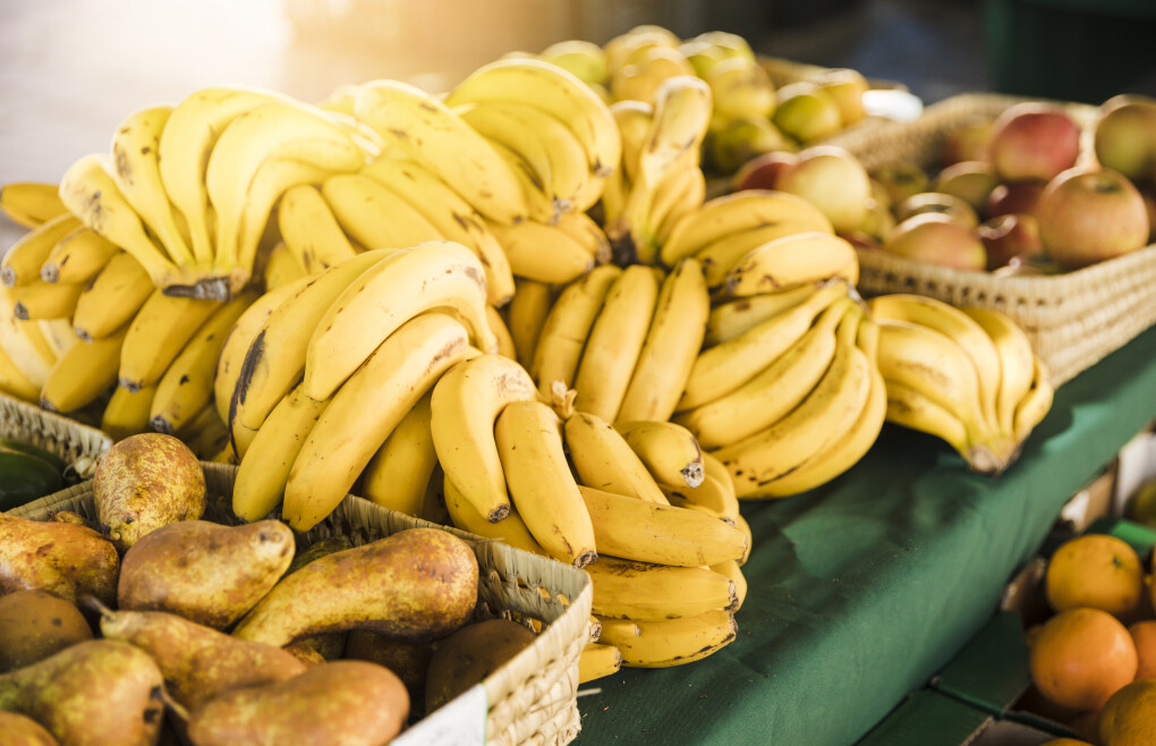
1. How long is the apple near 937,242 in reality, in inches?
3.7in
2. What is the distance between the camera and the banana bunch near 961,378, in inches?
44.8in
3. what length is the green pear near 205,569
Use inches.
3.6in
